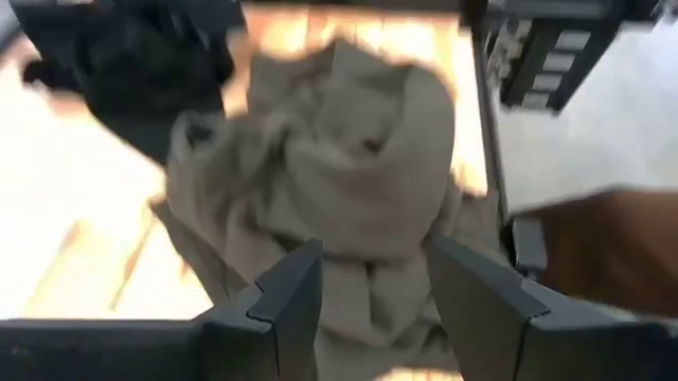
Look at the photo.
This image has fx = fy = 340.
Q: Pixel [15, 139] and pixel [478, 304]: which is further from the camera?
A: That's pixel [15, 139].
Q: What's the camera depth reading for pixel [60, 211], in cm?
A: Roughly 39.7cm from the viewpoint.
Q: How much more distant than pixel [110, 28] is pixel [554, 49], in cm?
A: About 16.5cm further away.
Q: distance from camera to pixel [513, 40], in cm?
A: About 57.6cm.
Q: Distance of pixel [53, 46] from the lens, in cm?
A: Close to 43.7cm.
